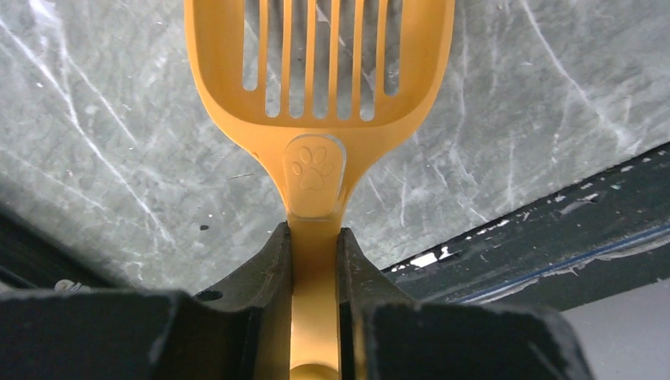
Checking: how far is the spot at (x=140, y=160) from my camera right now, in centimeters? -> roughly 22.7 centimeters
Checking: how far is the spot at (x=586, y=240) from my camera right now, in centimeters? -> roughly 24.1 centimeters
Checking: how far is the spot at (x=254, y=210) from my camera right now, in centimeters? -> roughly 24.6 centimeters
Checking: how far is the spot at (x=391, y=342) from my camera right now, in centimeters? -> roughly 3.2 centimeters
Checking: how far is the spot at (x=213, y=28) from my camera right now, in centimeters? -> roughly 13.7 centimeters
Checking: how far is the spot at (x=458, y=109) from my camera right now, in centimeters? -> roughly 19.3 centimeters
